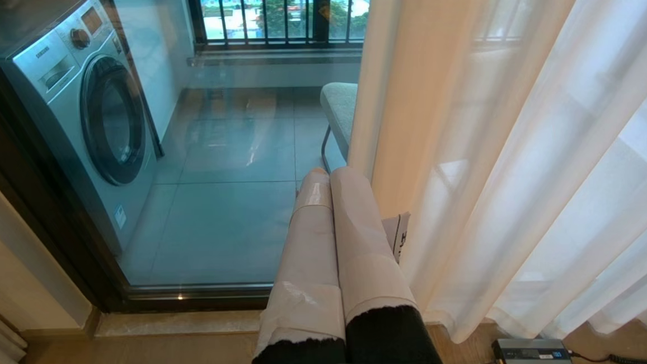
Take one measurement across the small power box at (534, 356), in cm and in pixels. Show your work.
Physical size ≈ 23.4 cm
Opposite edges: (495, 356), (570, 357)
Size in the image = √((570 − 495)² + (357 − 356)²) = 75 px
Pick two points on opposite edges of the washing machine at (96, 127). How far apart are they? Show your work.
Physical size ≈ 50.3 cm
Opposite edges: (47, 25), (139, 216)
Size in the image = √((139 − 47)² + (216 − 25)²) = 212 px
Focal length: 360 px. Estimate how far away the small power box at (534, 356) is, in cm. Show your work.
Distance = focal length × physical size ÷ size in the image = 360 × 23.4 ÷ 75 = 112.3 cm
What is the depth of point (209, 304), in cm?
130.1
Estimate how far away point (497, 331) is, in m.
1.295
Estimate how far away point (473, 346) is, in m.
1.256
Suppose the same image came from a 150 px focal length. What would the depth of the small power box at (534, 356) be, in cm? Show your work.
Distance = focal length × physical size ÷ size in the image = 150 × 23.4 ÷ 75 = 46.8 cm
